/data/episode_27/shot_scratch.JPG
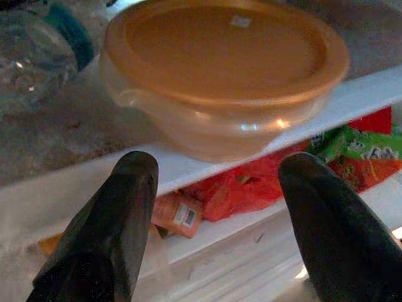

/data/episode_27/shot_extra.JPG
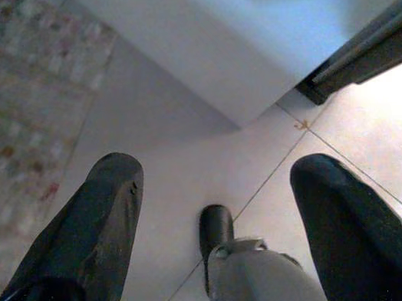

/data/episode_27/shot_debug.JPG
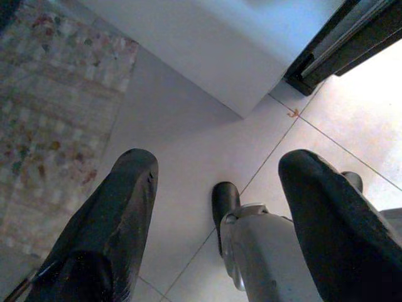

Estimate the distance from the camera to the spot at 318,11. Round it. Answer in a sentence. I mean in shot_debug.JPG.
Relative to the camera, the spot at 318,11 sits at a depth of 16 cm.

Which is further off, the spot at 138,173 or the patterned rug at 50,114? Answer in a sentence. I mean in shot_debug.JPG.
Seen from the camera, of the spot at 138,173 and the patterned rug at 50,114 the further one is the patterned rug at 50,114.

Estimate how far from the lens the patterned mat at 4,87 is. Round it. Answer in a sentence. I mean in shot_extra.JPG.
Judging by eye, the patterned mat at 4,87 is 65 cm from the camera.

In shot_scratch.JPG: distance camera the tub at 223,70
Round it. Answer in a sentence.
The camera sees the tub at 223,70 at a depth of 13 cm.

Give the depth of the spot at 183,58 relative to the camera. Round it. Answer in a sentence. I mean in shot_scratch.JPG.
Relative to the camera, the spot at 183,58 sits at a depth of 13 cm.

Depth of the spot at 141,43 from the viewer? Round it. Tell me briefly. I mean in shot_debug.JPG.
The depth of the spot at 141,43 is 62 cm.

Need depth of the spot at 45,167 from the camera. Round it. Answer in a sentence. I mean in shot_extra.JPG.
The camera's distance to the spot at 45,167 comes out to 64 cm.

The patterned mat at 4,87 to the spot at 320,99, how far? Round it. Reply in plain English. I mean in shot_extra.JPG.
Straight-line distance, the patterned mat at 4,87 to the spot at 320,99: 65 cm.

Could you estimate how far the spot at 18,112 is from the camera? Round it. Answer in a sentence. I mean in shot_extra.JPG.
Seen from the camera, the spot at 18,112 lies at a depth of 65 cm.

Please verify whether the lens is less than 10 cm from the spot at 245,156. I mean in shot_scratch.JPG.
no

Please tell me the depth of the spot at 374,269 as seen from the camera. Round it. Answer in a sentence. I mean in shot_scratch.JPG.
The camera sees the spot at 374,269 at a depth of 5 cm.

